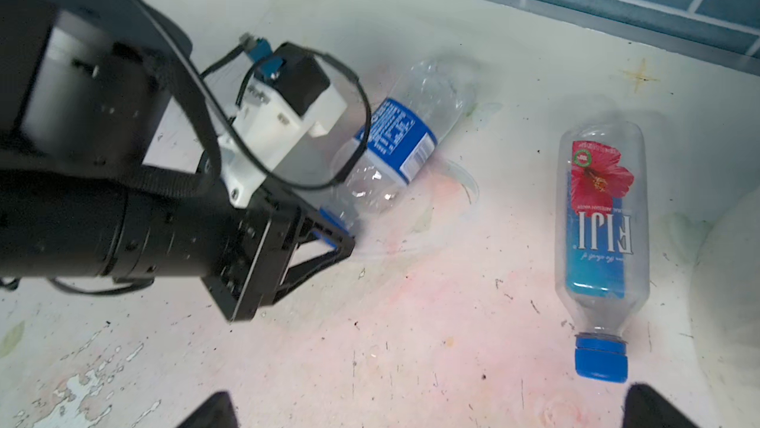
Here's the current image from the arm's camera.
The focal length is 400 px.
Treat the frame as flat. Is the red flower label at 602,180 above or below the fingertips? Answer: The red flower label at 602,180 appears above the fingertips in the frame.
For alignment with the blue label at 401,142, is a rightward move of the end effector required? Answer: No.
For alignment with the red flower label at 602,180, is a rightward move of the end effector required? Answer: Yes.
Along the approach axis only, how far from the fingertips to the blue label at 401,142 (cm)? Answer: 22.0 cm along the approach axis.
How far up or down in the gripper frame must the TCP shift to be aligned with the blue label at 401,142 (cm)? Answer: In the tool frame, the vertical correction needed to align with the blue label at 401,142 is 2.4 cm down.
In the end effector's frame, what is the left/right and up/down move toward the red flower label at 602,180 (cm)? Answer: Move the gripper 12.4 cm to the right and 3.5 cm down.
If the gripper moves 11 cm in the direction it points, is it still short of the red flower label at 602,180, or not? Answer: Yes.
